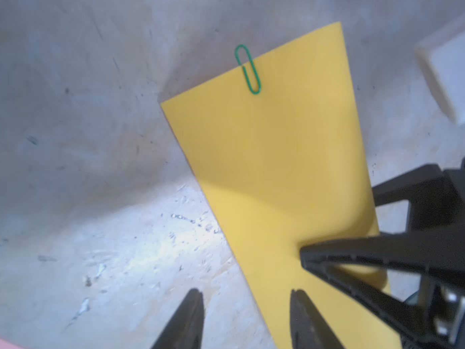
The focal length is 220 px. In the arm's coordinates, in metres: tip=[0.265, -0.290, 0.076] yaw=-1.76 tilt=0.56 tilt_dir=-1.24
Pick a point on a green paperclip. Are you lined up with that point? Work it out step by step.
Green paperclip: at (240, 46)
Going straight down, the gripper lands at: (197, 235)
Error right in the picture ≈ 0.029 m
Error up in the picture ≈ 0.108 m
Picture right, in the arm's axes = (cos(yaw), sin(yaw)) = (cos(-1.76), sin(-1.76)) = (-0.188, -0.982)
Picture up, in the arm's axes = (-sin(yaw), cos(yaw)) = (0.982, -0.188)
Move = error right × picture right + error up × picture up = 0.029 × (-0.188, -0.982) + 0.108 × (0.982, -0.188) = (0.101, -0.049) m
Target = tip + move = (0.265, -0.290) + (0.101, -0.049) = (0.366, -0.339) m
Distance to move = √(0.101² + (-0.049)²) = 0.112 m
Lined up (within 0.02 m)? 0.112 ≥ 0.02, so no
